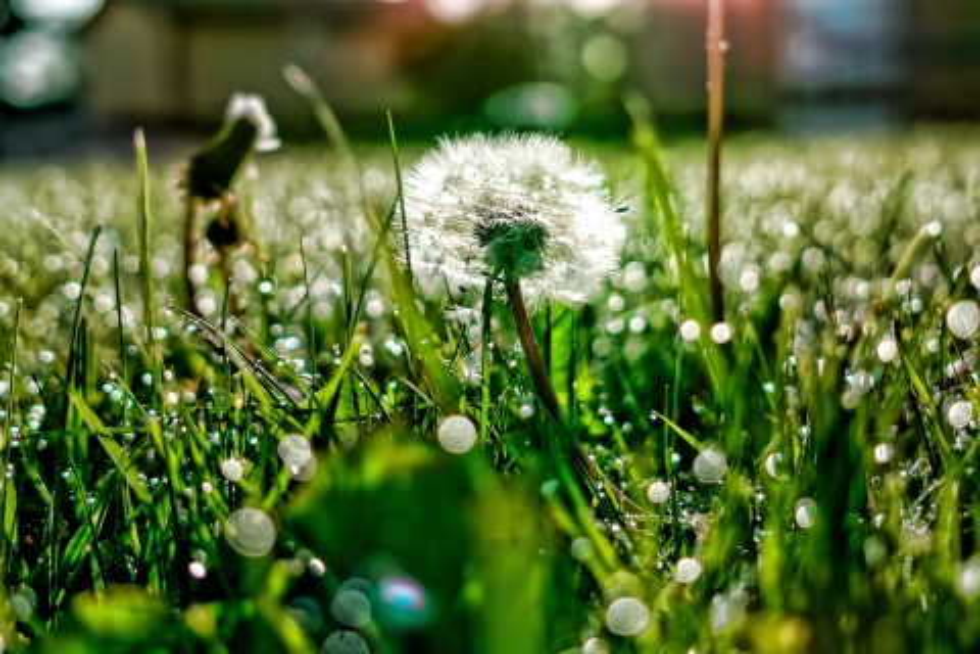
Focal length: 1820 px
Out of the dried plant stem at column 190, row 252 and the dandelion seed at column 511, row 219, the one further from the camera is the dried plant stem.
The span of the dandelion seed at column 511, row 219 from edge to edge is 4 centimeters.
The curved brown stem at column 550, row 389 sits 35 centimeters from the camera.
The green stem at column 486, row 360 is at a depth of 35 centimeters.
